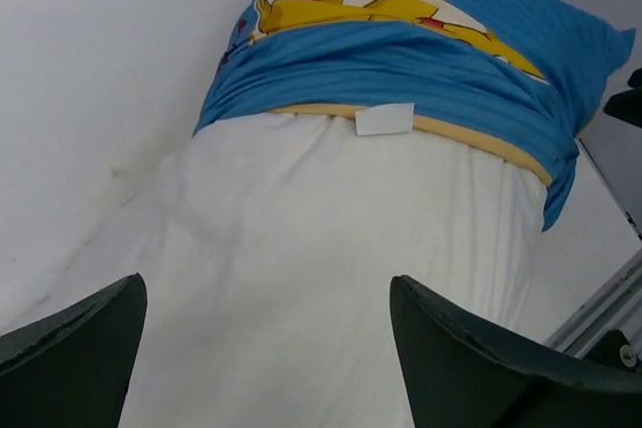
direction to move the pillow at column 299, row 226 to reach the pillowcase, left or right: right
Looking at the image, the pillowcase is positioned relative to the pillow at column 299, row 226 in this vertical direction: up.
